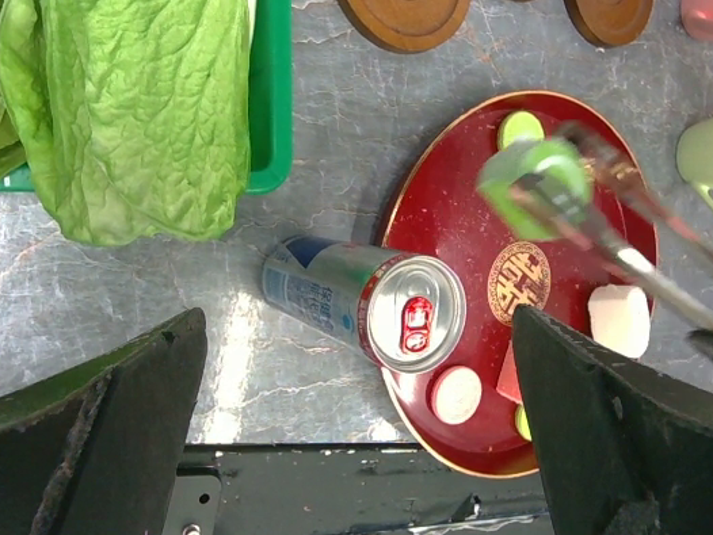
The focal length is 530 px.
Tell me if the point at <11, 137> is nearer to the camera than 92 millimeters. Return a boolean.
False

Tell me if the point at <404, 398> is nearer to the camera than 260 millimeters. Return a boolean.
False

Tell me if the point at <667, 324> is nearer to the camera than 400 millimeters. Return a boolean.
False

Tell me if the point at <209, 436> is nearer to the camera than 600 millimeters. Return a boolean.
True

Tell me if the point at <420, 142> is nearer to the camera than 300 millimeters. Return a boolean.
False

